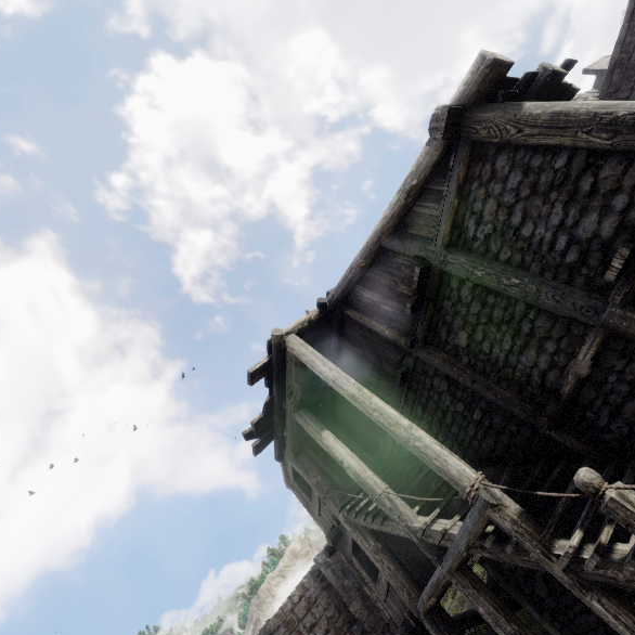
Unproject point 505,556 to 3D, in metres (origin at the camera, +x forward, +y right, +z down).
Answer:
(5.46, 2.91, 3.68)

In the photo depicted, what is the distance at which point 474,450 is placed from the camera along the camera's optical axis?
8.07m

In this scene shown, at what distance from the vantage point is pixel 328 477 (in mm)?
10513

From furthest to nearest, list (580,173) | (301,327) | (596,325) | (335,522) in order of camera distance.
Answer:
(335,522)
(301,327)
(596,325)
(580,173)

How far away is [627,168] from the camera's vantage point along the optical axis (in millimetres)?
4460

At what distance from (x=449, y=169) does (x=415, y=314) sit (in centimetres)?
320

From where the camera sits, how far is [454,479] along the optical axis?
5.67 m

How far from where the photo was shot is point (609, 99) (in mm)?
14467

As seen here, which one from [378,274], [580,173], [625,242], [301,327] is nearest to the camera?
[625,242]

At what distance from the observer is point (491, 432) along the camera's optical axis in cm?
757

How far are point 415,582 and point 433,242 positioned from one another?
7893 mm

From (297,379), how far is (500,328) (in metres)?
4.83

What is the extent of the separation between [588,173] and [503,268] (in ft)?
5.78

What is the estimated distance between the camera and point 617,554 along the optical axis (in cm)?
422

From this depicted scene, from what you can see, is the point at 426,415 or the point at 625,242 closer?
the point at 625,242

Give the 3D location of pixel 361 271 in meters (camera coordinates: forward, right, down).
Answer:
(8.75, 1.12, -1.17)

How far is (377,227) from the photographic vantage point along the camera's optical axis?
789 cm

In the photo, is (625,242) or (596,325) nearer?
(625,242)

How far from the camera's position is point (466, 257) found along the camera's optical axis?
649cm

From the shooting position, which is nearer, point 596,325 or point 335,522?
point 596,325

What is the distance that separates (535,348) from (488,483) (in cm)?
249

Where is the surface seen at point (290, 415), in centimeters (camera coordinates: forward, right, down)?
(979, -73, 275)

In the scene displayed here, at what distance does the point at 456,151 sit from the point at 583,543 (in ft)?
20.0
